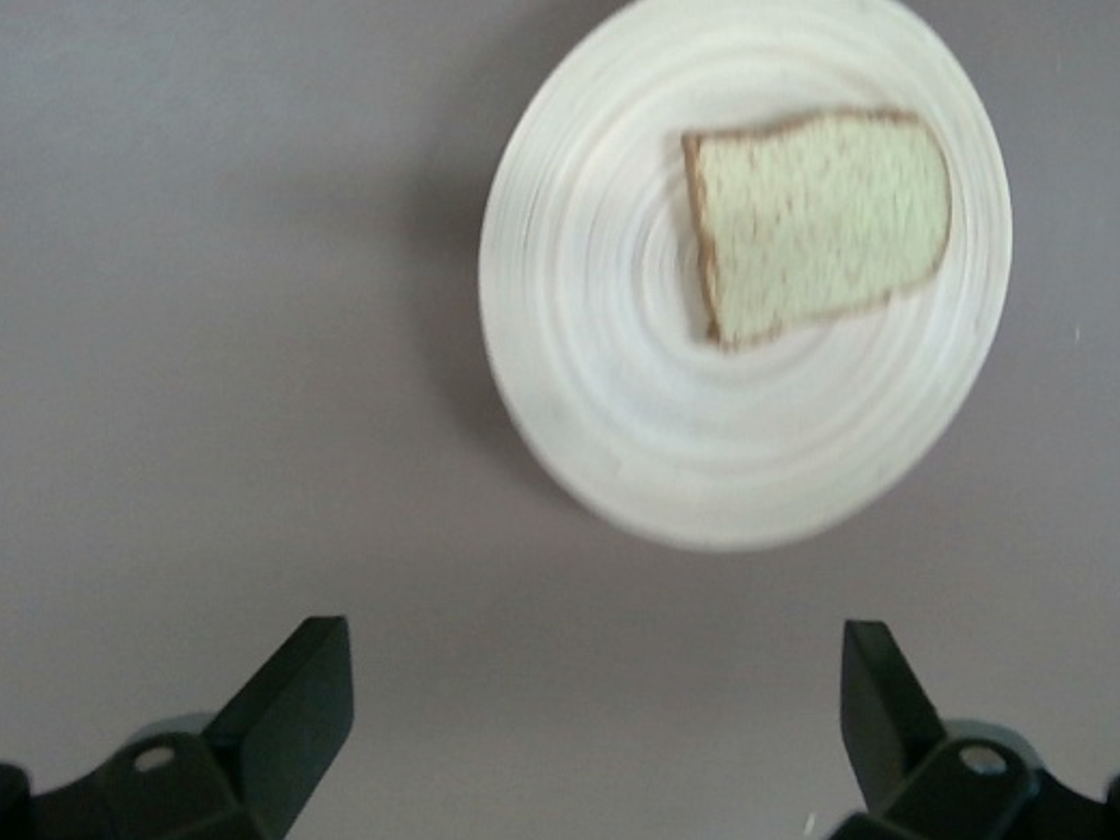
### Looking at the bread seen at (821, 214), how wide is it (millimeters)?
About 143 millimeters.

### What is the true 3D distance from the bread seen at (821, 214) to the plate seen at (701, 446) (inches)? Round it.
Best guess: 6 inches.

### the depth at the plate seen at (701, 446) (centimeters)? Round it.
Close to 48 centimeters.

